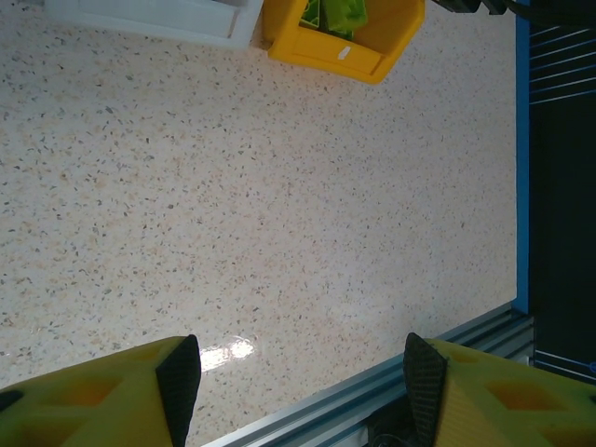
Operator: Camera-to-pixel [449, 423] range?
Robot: 0.069 meters
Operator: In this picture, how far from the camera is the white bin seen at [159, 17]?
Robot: 0.216 meters
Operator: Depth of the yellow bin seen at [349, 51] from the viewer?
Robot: 0.300 meters
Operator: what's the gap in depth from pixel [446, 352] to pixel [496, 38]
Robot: 0.443 meters
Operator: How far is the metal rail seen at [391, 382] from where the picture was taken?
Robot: 0.421 meters
